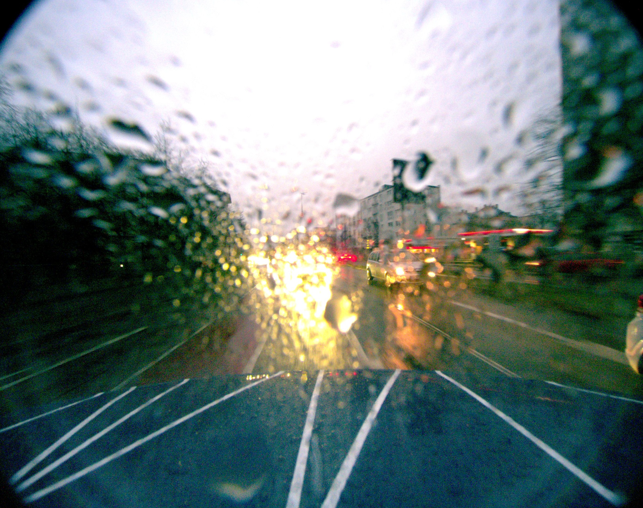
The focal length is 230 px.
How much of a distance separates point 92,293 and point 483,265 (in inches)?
695

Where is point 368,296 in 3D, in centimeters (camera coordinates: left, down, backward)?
(-169, 145, -828)

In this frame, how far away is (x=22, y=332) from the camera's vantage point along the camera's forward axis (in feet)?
17.2

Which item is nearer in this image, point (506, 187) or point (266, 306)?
point (266, 306)

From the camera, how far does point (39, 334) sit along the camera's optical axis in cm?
493

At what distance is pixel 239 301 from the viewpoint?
329 inches

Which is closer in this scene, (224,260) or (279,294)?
(279,294)

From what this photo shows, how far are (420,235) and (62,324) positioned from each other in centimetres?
1327

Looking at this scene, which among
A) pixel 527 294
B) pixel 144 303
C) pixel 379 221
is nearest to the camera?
pixel 527 294

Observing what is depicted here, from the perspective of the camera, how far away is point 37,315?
6701 millimetres

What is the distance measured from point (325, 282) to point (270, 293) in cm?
337

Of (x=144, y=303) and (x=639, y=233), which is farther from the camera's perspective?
(x=639, y=233)

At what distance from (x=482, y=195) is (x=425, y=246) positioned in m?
3.28

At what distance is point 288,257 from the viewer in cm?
4645

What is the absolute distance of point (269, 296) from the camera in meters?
9.01

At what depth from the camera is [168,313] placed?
6.99 m

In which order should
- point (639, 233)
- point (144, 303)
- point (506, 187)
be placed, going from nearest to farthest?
point (144, 303)
point (506, 187)
point (639, 233)

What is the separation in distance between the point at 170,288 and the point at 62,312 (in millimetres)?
4995

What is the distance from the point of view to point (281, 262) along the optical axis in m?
74.5

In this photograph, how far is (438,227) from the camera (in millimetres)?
11116

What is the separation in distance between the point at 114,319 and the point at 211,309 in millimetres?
2430

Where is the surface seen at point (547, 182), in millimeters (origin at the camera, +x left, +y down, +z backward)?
(-19650, -6489, -19720)

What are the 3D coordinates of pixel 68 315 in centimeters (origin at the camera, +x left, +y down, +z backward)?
(752, 175, -668)
